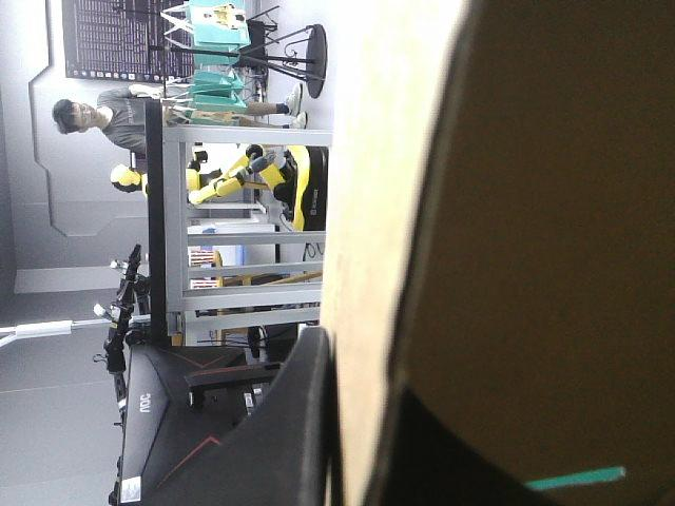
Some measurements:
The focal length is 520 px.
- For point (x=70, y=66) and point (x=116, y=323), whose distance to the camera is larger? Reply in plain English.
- Farther: point (x=70, y=66)
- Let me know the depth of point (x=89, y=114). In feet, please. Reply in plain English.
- About 11.6 ft from the camera.
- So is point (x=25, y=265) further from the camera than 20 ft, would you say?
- nope
